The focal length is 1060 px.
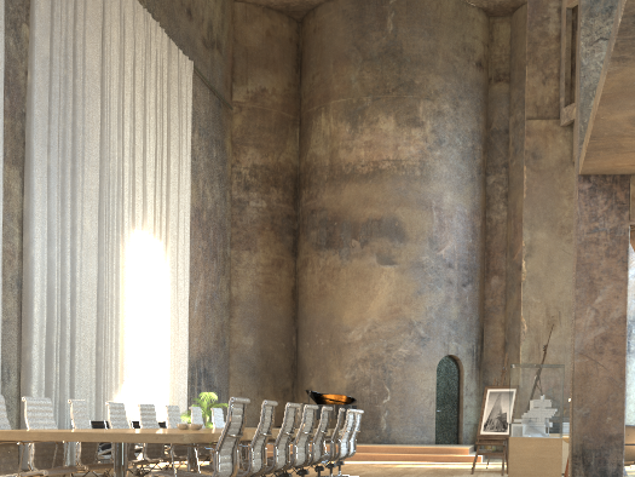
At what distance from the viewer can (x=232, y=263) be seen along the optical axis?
2786 cm

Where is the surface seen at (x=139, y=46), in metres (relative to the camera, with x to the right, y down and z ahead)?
(-3.33, -3.52, 21.30)

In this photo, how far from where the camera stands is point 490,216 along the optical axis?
2857 centimetres

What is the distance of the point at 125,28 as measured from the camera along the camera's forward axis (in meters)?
20.5

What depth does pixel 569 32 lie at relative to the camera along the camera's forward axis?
20.2 meters

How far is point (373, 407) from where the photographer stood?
26.3 m

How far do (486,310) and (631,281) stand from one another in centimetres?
404

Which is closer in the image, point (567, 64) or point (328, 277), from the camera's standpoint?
point (567, 64)

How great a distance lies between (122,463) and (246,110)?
69.7 feet

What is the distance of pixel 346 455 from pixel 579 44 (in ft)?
18.7

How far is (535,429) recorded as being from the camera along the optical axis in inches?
976

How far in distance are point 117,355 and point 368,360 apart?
8.80 m

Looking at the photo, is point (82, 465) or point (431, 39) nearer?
point (82, 465)

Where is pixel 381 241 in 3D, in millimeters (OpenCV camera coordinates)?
(1602, 89, 26968)

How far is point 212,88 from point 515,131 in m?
7.83

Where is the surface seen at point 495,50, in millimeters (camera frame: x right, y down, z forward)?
(4694, -4844, 29295)

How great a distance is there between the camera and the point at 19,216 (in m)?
16.3

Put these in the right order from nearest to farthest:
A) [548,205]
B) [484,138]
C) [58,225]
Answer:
[58,225] → [548,205] → [484,138]

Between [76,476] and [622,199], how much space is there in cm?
859

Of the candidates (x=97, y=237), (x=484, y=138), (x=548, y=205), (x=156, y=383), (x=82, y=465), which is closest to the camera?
(x=82, y=465)

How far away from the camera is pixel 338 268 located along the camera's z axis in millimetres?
27313

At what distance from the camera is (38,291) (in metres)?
16.3

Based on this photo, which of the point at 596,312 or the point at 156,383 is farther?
the point at 156,383
